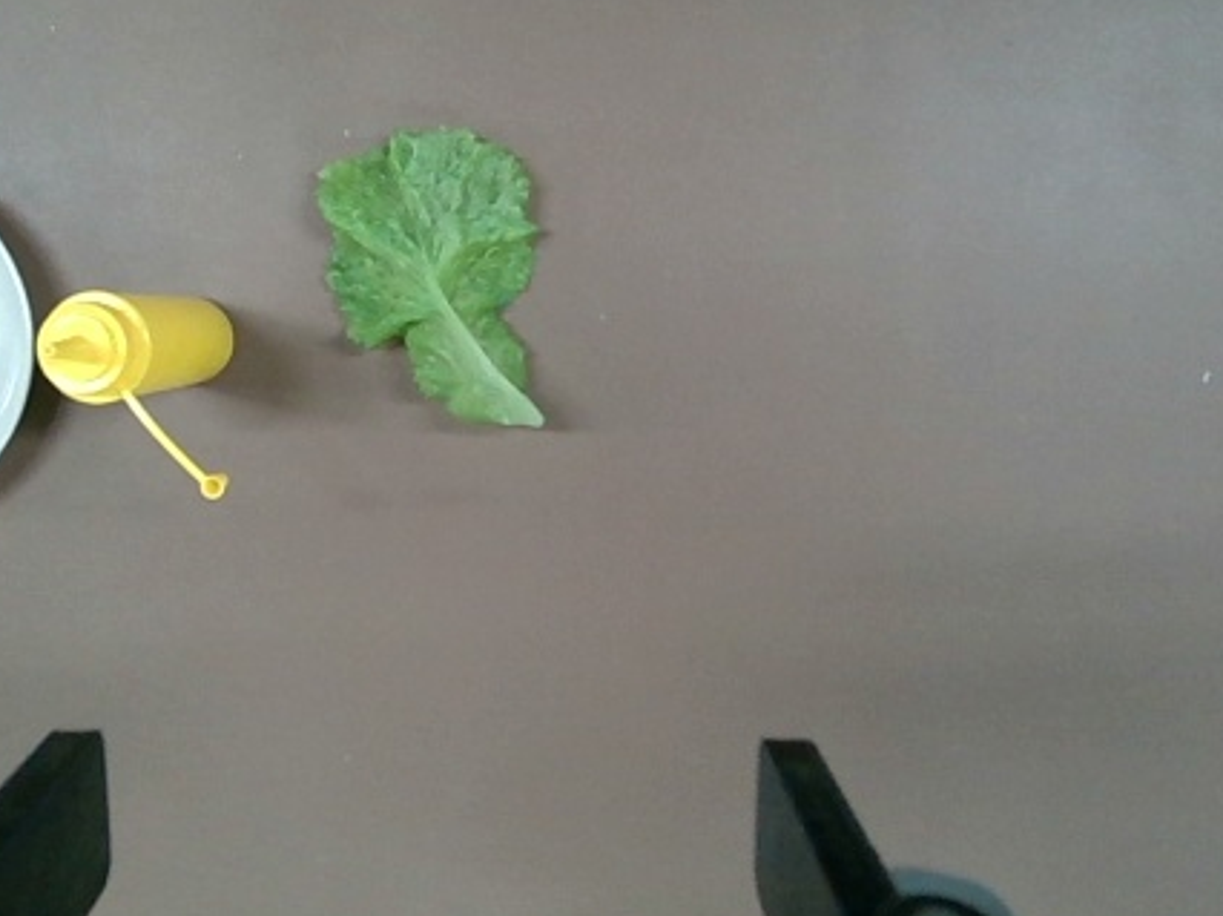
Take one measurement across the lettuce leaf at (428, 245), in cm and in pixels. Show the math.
True span ≈ 13.9 cm
Edges: (423, 133), (435, 397)
Span in the image = sqrt((435 - 423)^2 + (397 - 133)^2) = 264 px
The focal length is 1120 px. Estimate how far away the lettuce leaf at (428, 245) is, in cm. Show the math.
Distance = focal length * true span / span in the image = 1120 * 13.9 / 264 = 59.0 cm
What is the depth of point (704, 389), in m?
0.60
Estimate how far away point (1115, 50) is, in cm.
58.5
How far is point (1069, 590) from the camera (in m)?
0.60
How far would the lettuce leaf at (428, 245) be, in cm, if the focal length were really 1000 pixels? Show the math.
Distance = focal length * true span / span in the image = 1000 * 13.9 / 264 = 52.7 cm
